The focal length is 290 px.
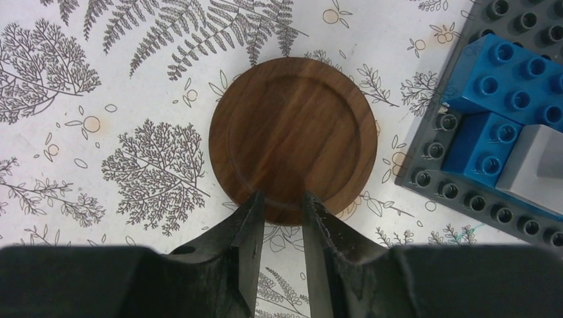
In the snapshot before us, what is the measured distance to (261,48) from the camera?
0.156 meters

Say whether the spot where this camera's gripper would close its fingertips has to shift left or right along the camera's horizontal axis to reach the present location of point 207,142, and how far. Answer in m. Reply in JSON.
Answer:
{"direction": "left", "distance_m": 0.041}

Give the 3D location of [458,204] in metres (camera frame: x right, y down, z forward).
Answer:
(0.095, 0.023, 0.155)

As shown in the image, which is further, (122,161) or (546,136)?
(122,161)

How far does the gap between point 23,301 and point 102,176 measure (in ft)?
0.481

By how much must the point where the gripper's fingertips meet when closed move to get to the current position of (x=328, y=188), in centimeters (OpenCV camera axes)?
(2.5, -0.4, 0.7)

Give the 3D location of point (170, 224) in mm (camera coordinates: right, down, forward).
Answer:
(-63, 34, 159)

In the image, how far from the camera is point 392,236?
0.530ft

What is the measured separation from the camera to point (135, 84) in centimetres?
15.5

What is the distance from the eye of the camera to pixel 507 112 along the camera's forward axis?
0.433ft

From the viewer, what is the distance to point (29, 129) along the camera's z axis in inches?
6.12

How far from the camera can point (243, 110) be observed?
15.3 cm

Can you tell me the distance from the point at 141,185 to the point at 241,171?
0.186 feet

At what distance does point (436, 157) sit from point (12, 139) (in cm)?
22.9

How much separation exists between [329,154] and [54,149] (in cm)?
15.1

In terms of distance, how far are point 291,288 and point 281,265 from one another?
0.015 m

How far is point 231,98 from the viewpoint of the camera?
0.153 m

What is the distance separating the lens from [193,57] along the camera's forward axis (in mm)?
155

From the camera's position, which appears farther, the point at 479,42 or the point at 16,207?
the point at 16,207

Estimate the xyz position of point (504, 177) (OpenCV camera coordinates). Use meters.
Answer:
(0.101, 0.007, 0.130)

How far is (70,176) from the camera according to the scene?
15.7 cm

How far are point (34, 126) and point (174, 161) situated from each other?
0.260 feet

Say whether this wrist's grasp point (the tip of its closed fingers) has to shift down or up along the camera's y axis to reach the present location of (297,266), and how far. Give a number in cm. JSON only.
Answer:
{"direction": "down", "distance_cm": 4.0}

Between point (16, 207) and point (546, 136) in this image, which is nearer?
point (546, 136)

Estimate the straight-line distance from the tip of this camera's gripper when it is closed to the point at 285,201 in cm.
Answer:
0.6
